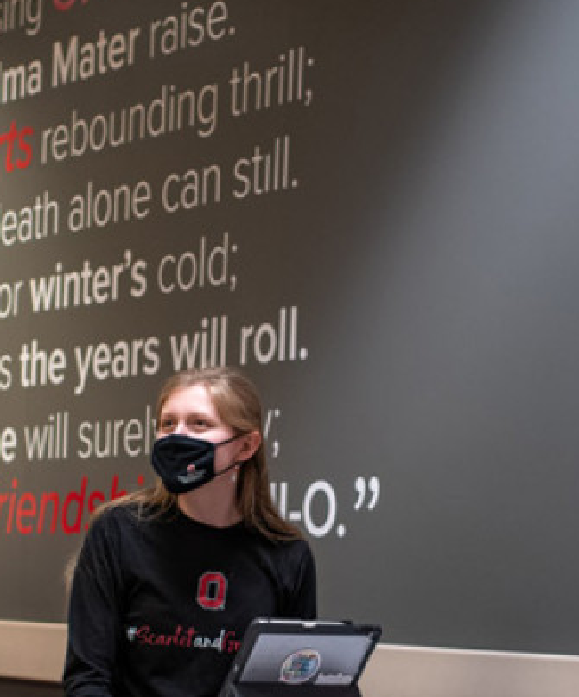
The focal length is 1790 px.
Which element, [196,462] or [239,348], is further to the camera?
[239,348]

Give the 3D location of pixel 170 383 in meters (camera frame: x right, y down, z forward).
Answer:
(-0.23, 0.07, 3.45)

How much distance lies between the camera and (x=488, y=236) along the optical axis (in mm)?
4090

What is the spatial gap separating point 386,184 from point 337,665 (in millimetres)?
1622

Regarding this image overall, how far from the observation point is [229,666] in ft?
10.7

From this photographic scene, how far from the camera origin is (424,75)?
431cm

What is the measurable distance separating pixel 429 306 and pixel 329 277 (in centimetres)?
37

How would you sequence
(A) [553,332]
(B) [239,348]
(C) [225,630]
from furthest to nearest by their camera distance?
(B) [239,348] → (A) [553,332] → (C) [225,630]

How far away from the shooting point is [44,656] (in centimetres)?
519

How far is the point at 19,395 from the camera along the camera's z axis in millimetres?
5549

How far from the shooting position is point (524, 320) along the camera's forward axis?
3983 mm

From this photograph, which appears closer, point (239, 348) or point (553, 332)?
point (553, 332)

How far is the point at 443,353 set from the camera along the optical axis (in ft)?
13.7

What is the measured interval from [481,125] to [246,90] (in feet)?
2.94

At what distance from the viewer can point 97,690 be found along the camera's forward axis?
3.15m

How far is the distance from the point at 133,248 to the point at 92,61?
65 centimetres

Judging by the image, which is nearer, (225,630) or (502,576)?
(225,630)

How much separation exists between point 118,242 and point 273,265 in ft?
2.41

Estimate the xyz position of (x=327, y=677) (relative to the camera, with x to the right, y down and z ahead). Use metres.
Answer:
(0.07, 0.57, 3.07)

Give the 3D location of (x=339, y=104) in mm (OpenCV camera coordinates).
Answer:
(126, -612, 4532)

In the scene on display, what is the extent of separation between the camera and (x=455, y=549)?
4069mm

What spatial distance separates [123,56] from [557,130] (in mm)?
1767

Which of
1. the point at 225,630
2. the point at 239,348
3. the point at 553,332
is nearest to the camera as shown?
the point at 225,630
